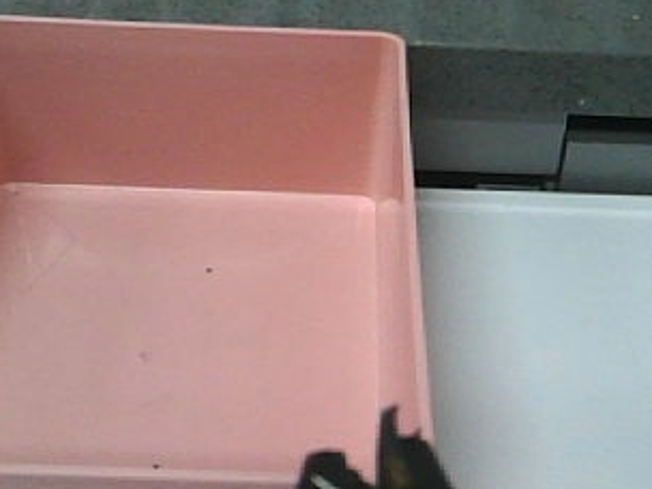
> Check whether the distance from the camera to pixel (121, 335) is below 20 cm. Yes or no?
no
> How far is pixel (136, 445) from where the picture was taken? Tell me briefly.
I'd estimate 45.2 cm.
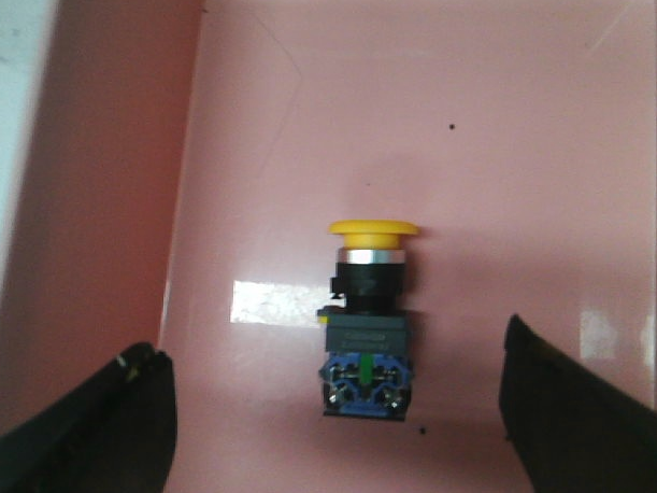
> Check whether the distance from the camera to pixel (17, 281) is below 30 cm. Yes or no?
yes
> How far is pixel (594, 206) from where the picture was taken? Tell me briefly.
I'd estimate 23.7 cm.
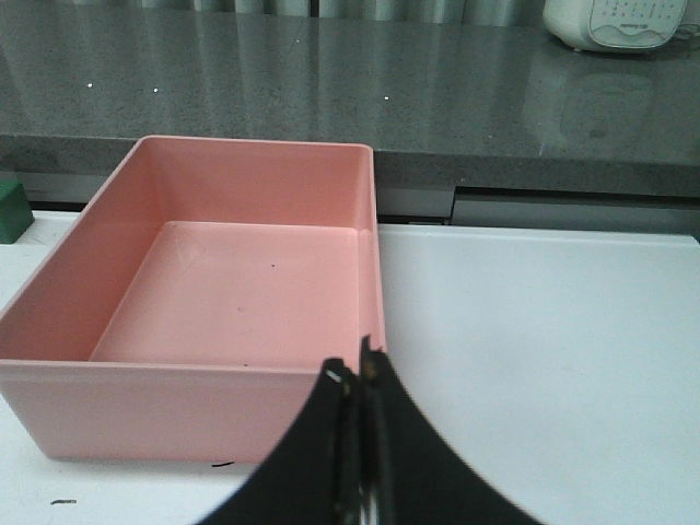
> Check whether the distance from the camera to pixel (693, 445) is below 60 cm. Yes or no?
yes
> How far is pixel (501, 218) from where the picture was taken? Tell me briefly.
I'd estimate 63.6 cm.
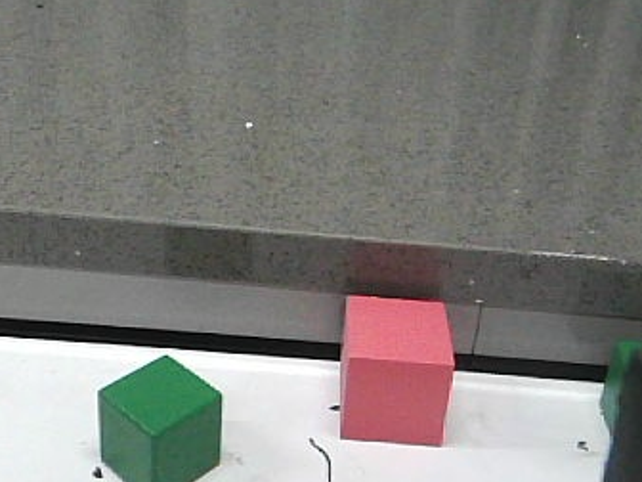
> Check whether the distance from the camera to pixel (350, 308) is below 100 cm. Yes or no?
yes
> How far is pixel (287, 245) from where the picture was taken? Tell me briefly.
I'd estimate 56.6 cm.
